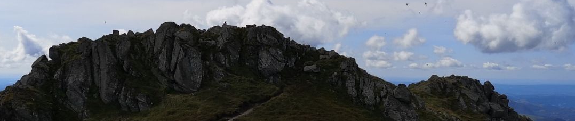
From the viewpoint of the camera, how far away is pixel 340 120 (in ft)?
237

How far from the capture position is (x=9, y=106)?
72487 millimetres

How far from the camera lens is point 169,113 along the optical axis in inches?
2864

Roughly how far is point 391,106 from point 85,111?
48.6 metres

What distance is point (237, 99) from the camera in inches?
2964

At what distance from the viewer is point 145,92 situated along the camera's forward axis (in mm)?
77278

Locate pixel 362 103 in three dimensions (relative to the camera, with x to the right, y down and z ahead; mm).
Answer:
(12018, 6905, 80246)

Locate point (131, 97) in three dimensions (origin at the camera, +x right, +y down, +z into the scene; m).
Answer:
(-24.76, 5.88, 76.68)

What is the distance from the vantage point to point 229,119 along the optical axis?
7051 cm

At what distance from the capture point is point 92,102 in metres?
77.7

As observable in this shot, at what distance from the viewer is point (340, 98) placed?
262 feet

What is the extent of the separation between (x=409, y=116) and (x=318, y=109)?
50.8 ft

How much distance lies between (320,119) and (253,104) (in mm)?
10740

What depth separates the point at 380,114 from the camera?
78.7 metres

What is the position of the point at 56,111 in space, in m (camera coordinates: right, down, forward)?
(-36.68, 8.18, 75.75)

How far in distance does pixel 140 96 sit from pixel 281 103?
2253 cm

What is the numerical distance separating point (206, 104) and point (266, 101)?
9224 millimetres

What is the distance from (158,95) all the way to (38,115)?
18.2 m
